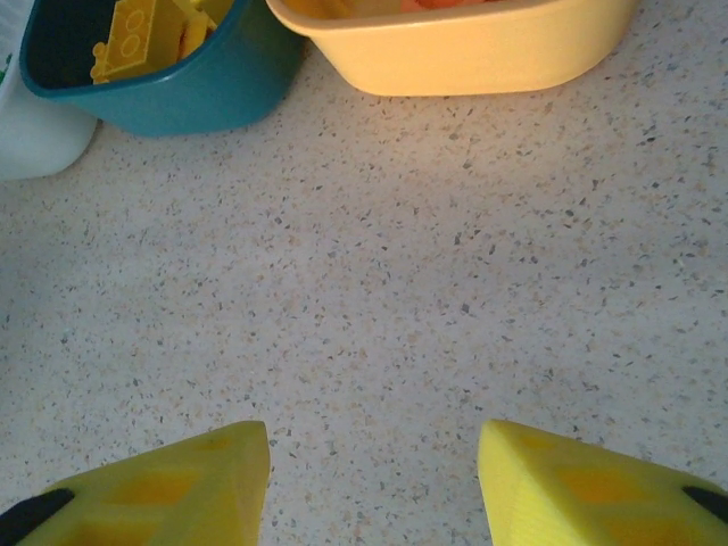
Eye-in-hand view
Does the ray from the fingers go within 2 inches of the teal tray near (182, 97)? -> No
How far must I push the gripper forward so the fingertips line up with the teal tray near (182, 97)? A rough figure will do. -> About 7 inches
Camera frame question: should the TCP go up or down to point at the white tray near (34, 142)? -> Up
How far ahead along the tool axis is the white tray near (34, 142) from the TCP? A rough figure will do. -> About 9 inches
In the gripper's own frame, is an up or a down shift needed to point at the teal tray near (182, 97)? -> Up
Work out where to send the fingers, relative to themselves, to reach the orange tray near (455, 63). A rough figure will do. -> Right by 1 inch, up by 3 inches, forward by 5 inches
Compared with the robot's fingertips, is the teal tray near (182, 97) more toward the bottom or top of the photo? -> Top
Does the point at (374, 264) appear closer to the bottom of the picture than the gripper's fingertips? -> No
